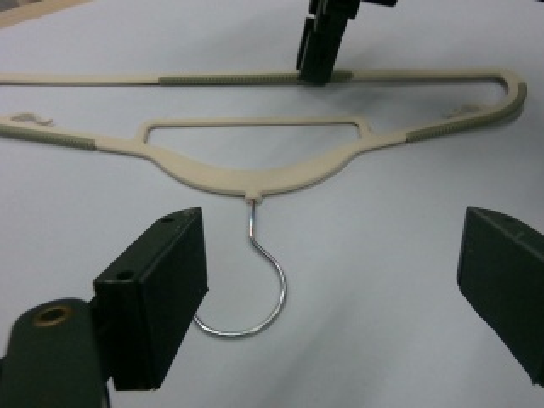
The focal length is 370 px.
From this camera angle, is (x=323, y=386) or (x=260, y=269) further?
(x=260, y=269)

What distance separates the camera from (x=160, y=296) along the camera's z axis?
0.075 metres

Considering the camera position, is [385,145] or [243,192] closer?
[243,192]

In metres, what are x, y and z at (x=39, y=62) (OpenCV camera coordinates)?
(-0.185, -0.114, 0.312)

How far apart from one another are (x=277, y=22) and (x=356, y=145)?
0.188 metres

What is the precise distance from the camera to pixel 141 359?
0.071 meters

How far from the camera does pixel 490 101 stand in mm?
275

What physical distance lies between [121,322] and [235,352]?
3.84 inches

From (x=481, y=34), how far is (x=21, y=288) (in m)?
0.416

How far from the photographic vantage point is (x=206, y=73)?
0.296m

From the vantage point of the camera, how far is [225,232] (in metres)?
0.200

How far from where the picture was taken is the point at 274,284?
7.03 inches

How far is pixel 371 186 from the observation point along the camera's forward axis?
8.60 inches

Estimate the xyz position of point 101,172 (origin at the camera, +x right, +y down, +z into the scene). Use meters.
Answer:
(-0.101, -0.019, 0.230)

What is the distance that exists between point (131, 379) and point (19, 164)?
0.214m

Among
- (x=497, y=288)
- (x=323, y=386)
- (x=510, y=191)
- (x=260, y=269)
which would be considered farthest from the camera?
(x=510, y=191)

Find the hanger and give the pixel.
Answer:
(250, 174)

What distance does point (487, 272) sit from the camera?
0.271 ft
